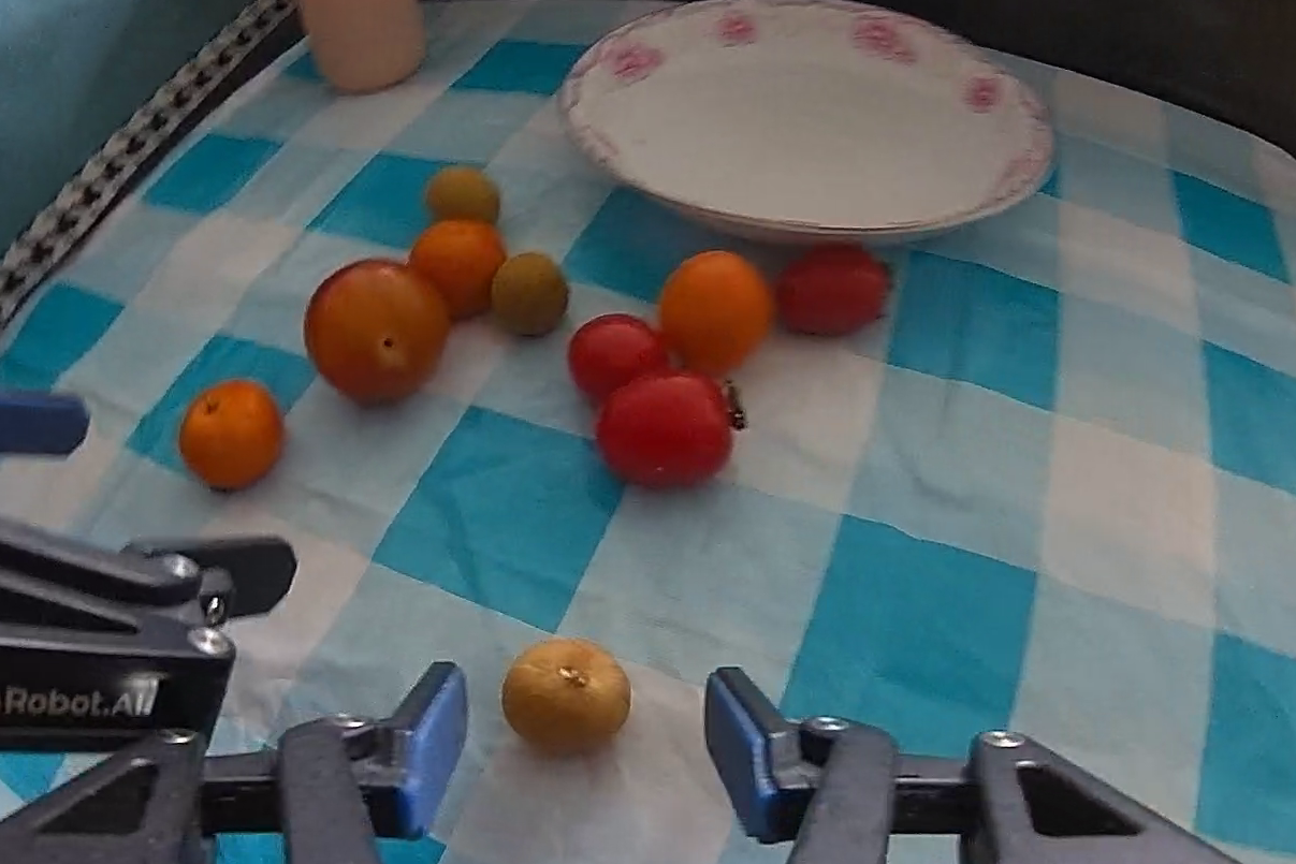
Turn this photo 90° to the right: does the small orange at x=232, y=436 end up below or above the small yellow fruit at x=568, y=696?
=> above
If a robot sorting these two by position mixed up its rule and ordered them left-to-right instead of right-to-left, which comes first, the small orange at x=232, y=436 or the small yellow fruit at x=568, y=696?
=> the small orange
